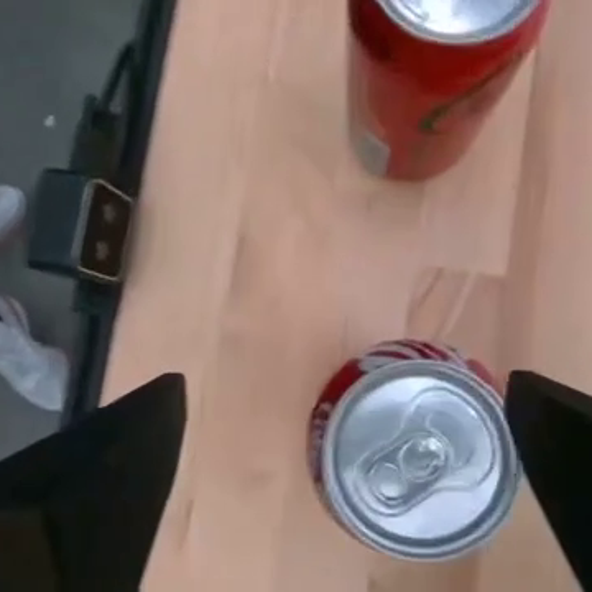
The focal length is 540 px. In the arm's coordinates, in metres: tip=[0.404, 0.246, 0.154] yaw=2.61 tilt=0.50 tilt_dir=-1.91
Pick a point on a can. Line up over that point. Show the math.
Can: at (413, 454)
Going straight down, the gripper lands at: (353, 384)
Gap right in the image ≈ 0.016 m
Gap up in the image ≈ -0.019 m
Image right, in the arm's axes = (cos(yaw), sin(yaw)) = (cos(2.61), sin(2.61)) = (-0.862, 0.507)
Image up, in the arm's axes = (-sin(yaw), cos(yaw)) = (-0.507, -0.862)
Move = gap right × image right + gap up × image up = 0.016 × (-0.862, 0.507) + (-0.019) × (-0.507, -0.862) = (-0.004, 0.024) m
New position = tip + move = (0.404, 0.246) + (-0.004, 0.024) = (0.400, 0.270) m
Distance to move = √((-0.004)² + 0.024²) = 0.024 m
Already lined up (within 0.02 m)? 0.024 ≥ 0.02, so no
